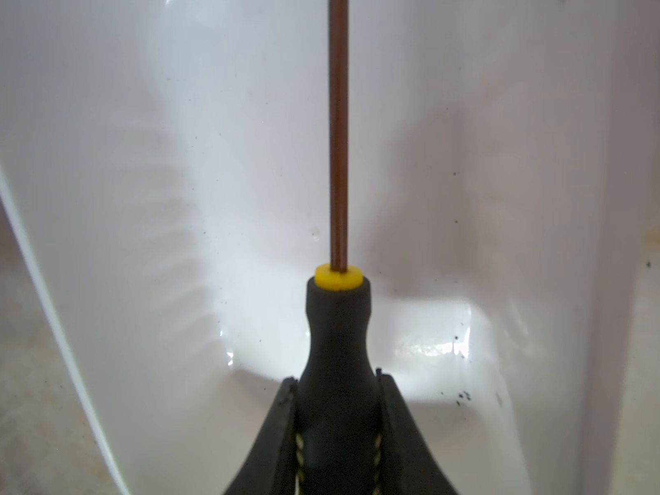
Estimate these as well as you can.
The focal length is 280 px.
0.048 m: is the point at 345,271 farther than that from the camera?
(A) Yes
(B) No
(A) Yes
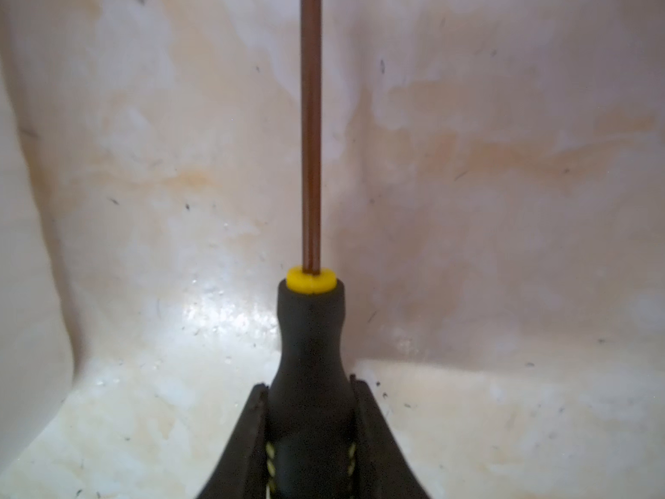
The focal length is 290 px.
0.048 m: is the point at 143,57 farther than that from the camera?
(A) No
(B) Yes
(B) Yes
